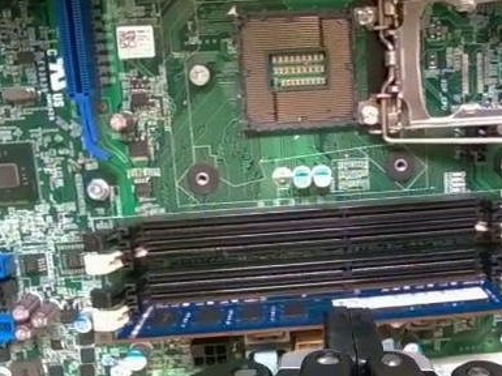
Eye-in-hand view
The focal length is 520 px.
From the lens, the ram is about 18 cm away.
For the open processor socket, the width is 4 cm.
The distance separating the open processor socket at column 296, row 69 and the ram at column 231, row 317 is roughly 9 cm.
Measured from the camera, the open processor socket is 19 cm away.
